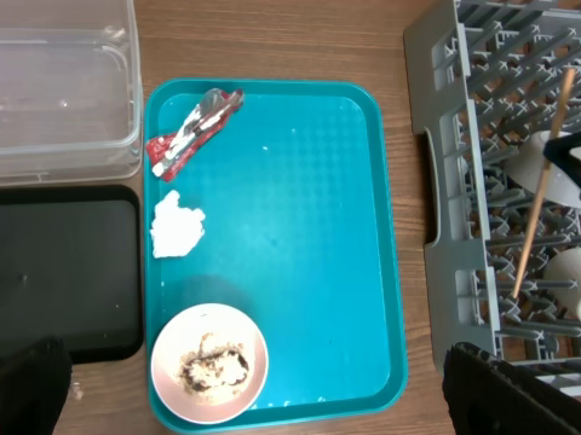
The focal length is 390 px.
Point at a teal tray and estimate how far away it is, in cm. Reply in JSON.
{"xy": [291, 260], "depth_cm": 48.4}
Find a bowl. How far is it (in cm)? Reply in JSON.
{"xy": [216, 319], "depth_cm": 43.3}
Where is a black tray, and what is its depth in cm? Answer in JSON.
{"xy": [6, 265], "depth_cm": 43.1}
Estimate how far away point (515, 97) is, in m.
0.566
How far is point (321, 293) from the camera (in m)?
0.484
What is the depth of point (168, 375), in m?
0.415
